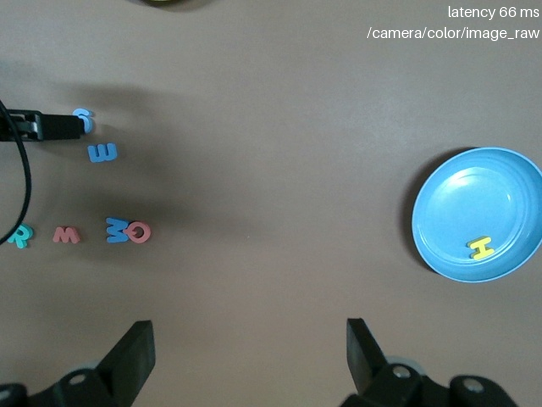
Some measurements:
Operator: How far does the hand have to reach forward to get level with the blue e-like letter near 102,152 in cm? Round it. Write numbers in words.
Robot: thirty-one centimetres
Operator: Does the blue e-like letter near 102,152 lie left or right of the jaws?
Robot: left
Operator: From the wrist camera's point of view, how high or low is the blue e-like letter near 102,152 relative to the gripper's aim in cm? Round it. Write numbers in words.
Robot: ten centimetres up
